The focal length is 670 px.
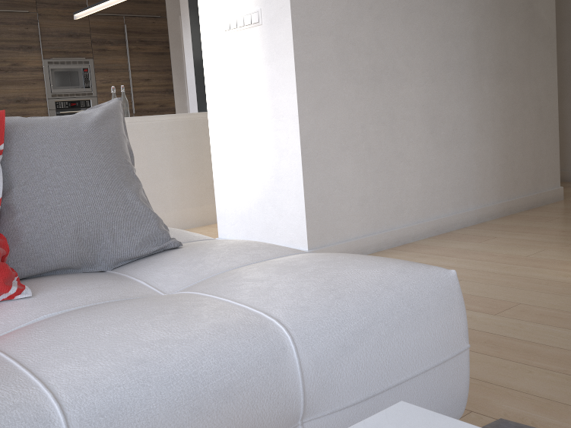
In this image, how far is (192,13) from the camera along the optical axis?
6866 millimetres

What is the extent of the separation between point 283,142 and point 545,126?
2.37 m

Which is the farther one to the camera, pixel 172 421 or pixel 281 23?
pixel 281 23

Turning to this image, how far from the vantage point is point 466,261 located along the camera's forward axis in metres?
3.32

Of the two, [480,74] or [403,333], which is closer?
[403,333]

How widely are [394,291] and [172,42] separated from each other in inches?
294

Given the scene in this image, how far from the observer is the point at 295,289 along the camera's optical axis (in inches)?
51.8

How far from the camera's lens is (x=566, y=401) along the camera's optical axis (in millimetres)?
1734

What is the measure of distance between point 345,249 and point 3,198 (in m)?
2.22

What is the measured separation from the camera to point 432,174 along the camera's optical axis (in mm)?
3992

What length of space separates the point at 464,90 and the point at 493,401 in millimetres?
2750

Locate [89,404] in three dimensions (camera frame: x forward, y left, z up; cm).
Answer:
(92, 27, -26)

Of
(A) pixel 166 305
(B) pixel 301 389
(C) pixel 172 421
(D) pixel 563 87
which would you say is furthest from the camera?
(D) pixel 563 87

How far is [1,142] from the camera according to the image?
1546 mm

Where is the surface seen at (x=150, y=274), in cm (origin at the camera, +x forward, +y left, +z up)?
(157, 32, -14)

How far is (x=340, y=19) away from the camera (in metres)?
3.41

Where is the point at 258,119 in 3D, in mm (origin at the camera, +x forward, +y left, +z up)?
(3481, 138, 489)

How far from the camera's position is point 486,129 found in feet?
14.2

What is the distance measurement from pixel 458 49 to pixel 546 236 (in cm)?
122

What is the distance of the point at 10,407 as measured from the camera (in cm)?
88

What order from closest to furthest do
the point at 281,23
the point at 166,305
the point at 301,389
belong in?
1. the point at 301,389
2. the point at 166,305
3. the point at 281,23

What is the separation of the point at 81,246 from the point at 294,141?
1.85 metres

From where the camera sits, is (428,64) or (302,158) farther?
(428,64)
